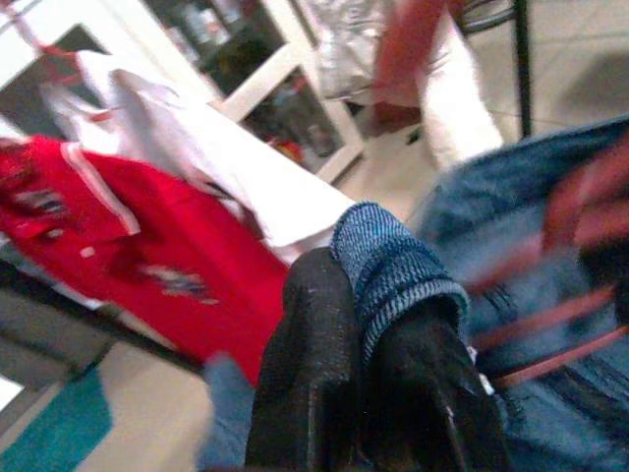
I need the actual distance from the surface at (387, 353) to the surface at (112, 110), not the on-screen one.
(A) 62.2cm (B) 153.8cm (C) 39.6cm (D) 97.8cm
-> (C) 39.6cm
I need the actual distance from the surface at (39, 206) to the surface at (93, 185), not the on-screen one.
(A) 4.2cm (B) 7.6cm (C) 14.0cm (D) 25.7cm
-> (C) 14.0cm
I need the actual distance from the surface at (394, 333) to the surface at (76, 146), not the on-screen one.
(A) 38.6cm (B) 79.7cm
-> (A) 38.6cm
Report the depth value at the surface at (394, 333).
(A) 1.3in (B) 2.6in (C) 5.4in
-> (B) 2.6in
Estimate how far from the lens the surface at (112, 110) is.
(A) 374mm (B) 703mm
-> (A) 374mm
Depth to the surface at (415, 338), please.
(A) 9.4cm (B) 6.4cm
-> (B) 6.4cm
